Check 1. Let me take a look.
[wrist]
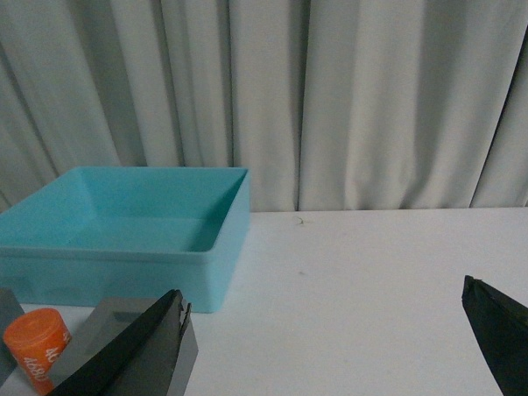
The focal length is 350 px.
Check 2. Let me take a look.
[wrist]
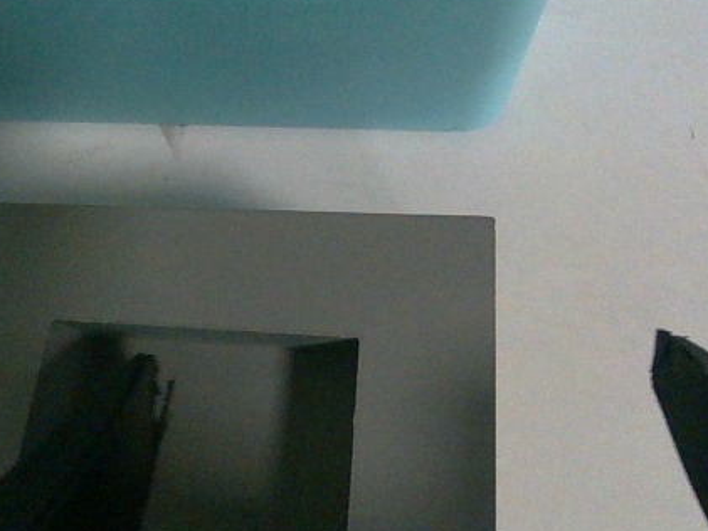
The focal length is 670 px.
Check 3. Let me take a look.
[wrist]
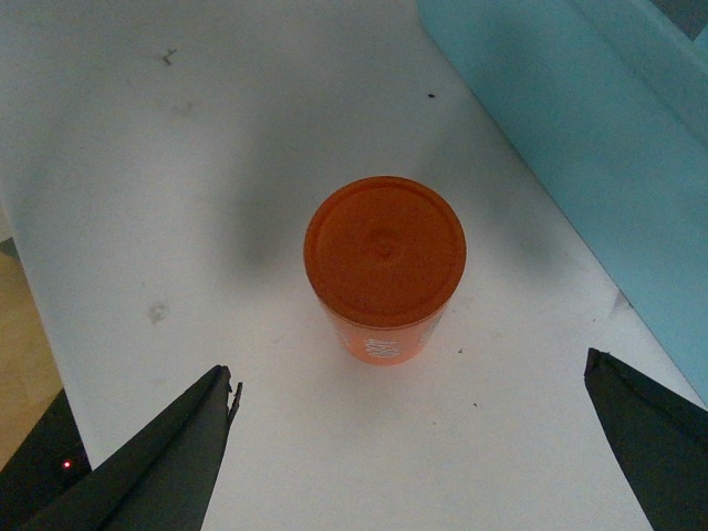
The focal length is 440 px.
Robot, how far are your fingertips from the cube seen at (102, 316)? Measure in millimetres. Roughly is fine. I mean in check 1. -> roughly 310 mm
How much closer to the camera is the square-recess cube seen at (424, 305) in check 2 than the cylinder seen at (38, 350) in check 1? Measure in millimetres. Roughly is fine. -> 221 mm
